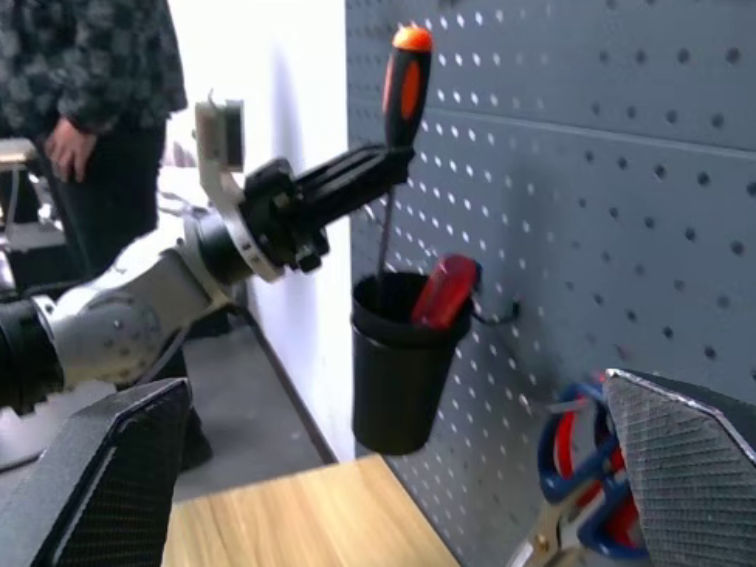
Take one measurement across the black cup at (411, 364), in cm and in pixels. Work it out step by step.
True span: about 6.3 cm
Edges: (353, 364), (450, 364)
Span in the image = 450 - 353 = 97 px
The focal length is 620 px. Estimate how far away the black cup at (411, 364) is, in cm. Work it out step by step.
Depth = focal length * true span / span in the image = 620 * 6.3 / 97 = 40.3 cm
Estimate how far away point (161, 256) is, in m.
0.361
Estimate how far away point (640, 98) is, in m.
0.283
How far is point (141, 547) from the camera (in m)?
0.078
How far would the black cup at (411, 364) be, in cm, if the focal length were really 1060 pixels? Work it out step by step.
Depth = focal length * true span / span in the image = 1060 * 6.3 / 97 = 68.8 cm
